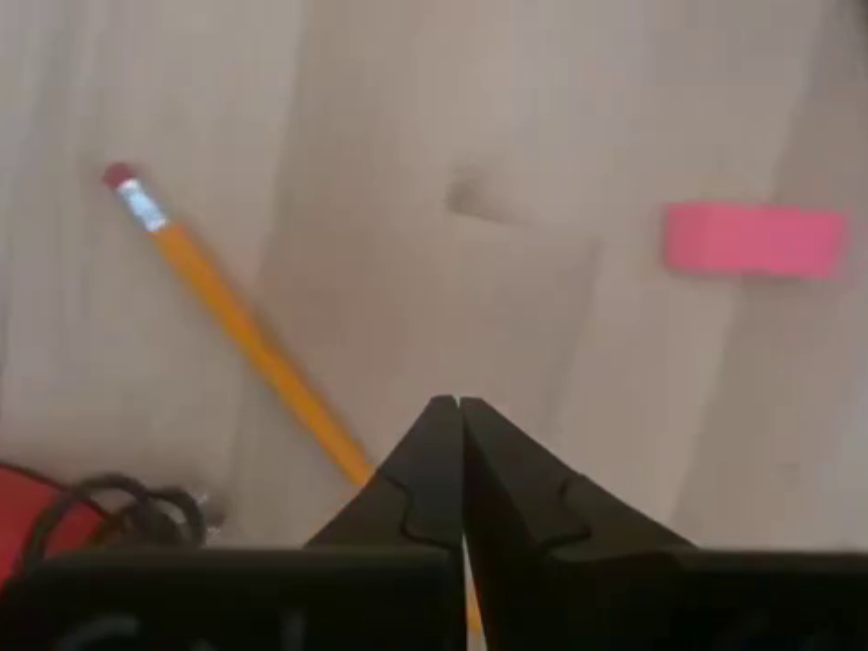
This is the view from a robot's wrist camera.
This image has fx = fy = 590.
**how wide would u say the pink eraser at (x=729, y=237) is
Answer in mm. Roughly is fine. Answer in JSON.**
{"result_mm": 19}

